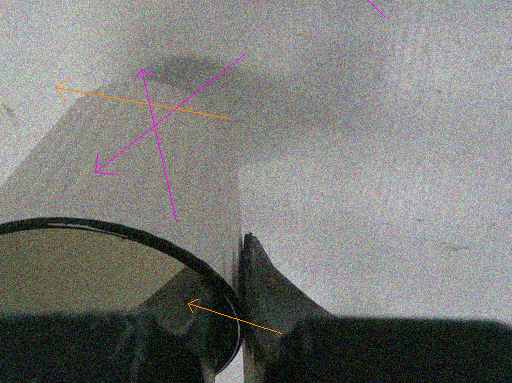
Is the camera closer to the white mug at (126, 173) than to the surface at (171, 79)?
yes
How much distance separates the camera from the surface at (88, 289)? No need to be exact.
Maybe 14cm.
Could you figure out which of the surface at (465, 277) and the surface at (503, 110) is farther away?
Farther: the surface at (465, 277)
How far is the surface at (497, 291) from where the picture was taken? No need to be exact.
Somewhere near 22cm.
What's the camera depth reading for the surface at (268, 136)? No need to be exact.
It's 22cm away.
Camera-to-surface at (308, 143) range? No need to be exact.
Looks like 21cm.
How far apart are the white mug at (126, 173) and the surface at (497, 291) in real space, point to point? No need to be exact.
Close to 22cm.
